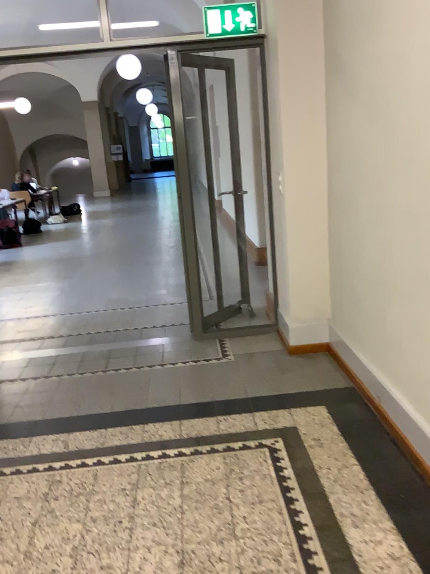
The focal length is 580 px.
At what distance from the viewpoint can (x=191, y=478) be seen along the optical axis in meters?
2.62

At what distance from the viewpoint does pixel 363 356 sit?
3320 mm

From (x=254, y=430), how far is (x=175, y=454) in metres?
0.45

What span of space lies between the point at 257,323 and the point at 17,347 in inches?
74.4

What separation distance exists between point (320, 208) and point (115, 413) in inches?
73.0

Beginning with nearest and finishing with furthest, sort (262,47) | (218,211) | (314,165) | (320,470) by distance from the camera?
1. (320,470)
2. (314,165)
3. (262,47)
4. (218,211)

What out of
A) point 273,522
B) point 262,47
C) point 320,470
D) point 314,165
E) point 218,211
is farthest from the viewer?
point 218,211

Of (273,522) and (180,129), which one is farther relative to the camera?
(180,129)

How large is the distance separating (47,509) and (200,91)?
9.46 ft

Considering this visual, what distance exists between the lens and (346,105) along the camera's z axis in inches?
126

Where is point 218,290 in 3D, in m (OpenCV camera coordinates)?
(0.03, 0.03, 4.84)

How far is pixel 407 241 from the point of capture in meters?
2.53

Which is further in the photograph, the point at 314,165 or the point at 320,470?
the point at 314,165

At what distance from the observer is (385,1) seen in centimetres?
251

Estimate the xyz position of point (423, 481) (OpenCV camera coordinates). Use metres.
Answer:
(0.87, 0.81, 2.44)

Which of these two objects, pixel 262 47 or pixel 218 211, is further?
pixel 218 211

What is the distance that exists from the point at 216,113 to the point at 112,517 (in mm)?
2843

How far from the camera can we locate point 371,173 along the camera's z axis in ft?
9.55

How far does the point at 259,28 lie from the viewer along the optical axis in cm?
400

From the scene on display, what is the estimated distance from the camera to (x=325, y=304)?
13.1 feet

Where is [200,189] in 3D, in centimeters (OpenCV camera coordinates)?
(-11, -72, 429)

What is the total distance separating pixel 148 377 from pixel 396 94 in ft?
7.52

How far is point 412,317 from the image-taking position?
2552 millimetres
